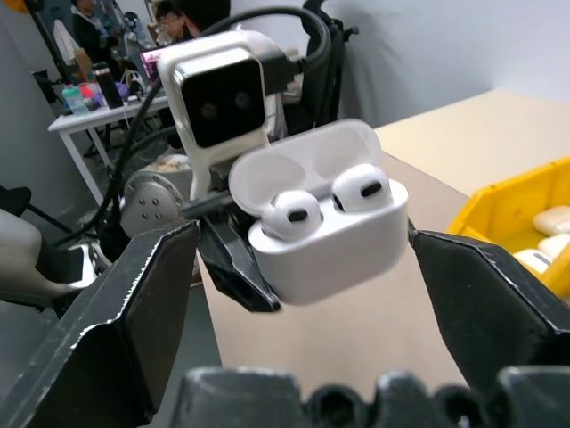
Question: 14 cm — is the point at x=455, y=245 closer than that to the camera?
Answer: yep

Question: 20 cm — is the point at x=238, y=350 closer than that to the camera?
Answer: nope

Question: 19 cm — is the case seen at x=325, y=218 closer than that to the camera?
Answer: yep

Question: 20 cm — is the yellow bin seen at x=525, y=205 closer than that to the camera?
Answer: nope

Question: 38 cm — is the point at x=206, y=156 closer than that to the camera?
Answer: yep

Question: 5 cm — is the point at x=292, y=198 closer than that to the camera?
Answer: nope

